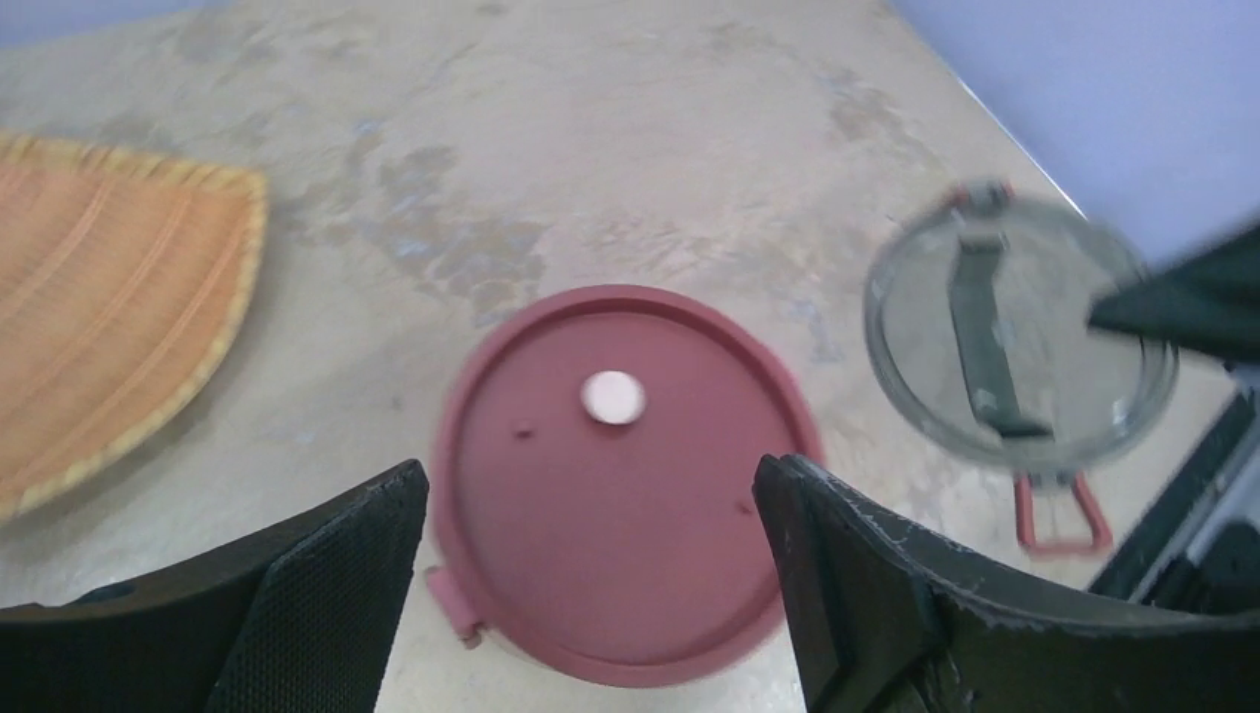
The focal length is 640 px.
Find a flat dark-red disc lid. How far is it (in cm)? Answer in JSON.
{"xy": [639, 565], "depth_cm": 22.8}
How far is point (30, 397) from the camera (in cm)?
32.3
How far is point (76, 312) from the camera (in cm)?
34.5
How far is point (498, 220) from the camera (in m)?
0.451
